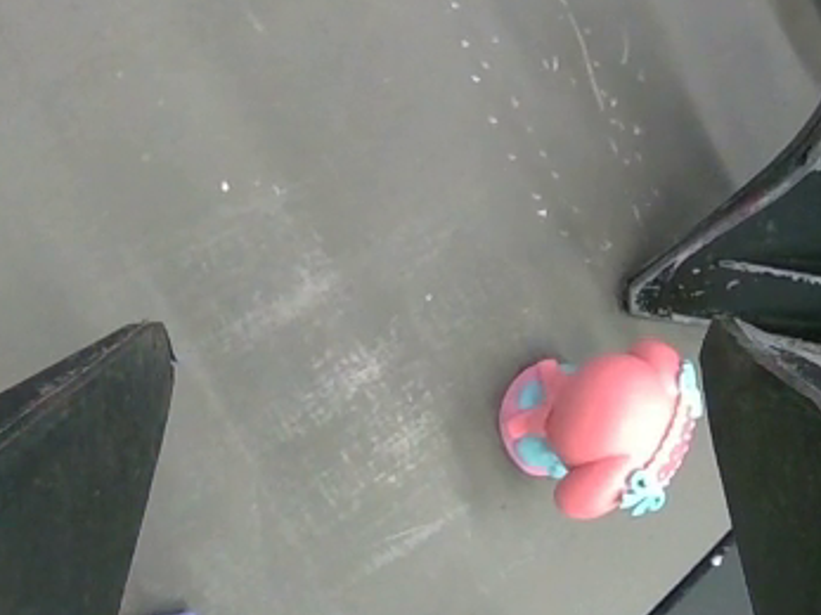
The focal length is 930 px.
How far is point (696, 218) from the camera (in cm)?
35.5
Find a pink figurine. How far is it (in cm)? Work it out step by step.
Pixel: (599, 426)
Opposite edges: (590, 360), (620, 506)
Apparent size = √((620 − 590)² + (506 − 360)²) = 149 px
Real size ≈ 4.2 cm
Distance = focal length × real size ÷ apparent size = 930 × 4.2 ÷ 149 = 26.2 cm
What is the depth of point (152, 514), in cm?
24.7
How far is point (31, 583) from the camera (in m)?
0.101
